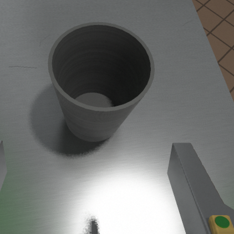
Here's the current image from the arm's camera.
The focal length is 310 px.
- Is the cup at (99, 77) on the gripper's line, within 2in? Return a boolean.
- true
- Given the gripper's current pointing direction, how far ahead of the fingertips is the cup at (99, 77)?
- approximately 16.3cm
